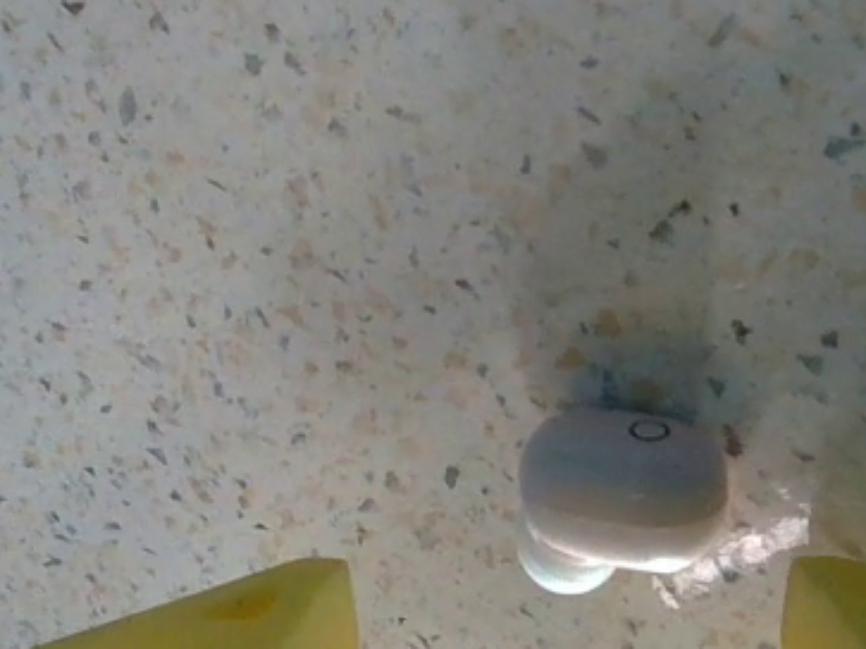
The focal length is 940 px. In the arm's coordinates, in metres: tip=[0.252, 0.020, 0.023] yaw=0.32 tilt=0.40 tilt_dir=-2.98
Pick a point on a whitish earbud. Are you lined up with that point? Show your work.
Whitish earbud: at (626, 495)
Going straight down, the gripper lands at: (590, 568)
Error right in the image ≈ 0.005 m
Error up in the image ≈ 0.013 m
Image right, in the arm's axes = (cos(yaw), sin(yaw)) = (cos(0.32), sin(0.32)) = (0.949, 0.315)
Image up, in the arm's axes = (-sin(yaw), cos(yaw)) = (-0.315, 0.949)
Move = error right * image right + error up * image up = 0.005 * (0.949, 0.315) + 0.013 * (-0.315, 0.949) = (0.001, 0.014) m
New position = tip + move = (0.252, 0.020) + (0.001, 0.014) = (0.253, 0.034) m
Length of the move = sqrt(0.001^2 + 0.014^2) = 0.014 m
Lined up (within 0.02 m)? 0.014 < 0.02, so yes
